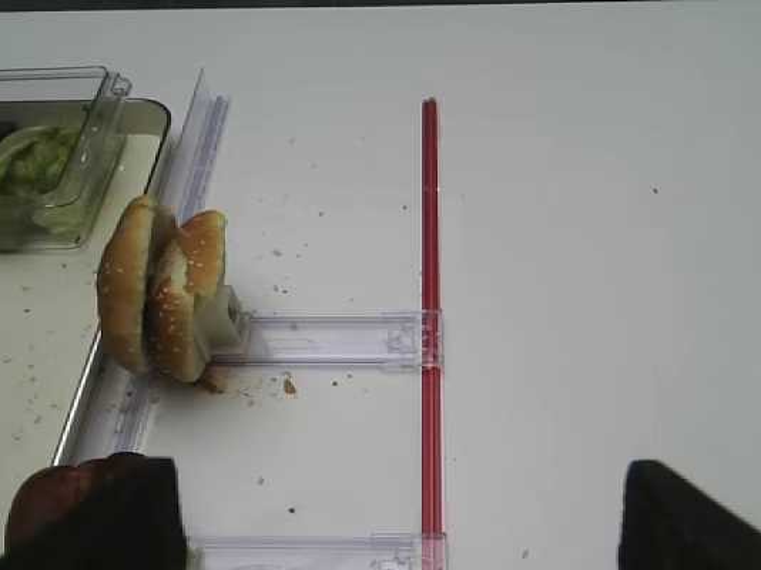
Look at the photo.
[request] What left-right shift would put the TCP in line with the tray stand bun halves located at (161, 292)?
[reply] Left: 11.4 cm.
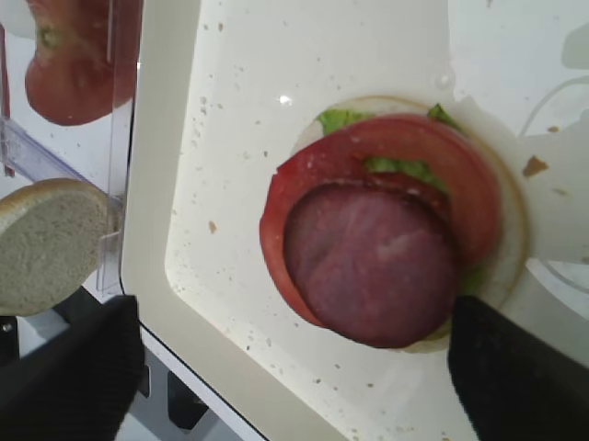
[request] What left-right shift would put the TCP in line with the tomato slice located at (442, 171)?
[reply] Right: 4.3 cm.
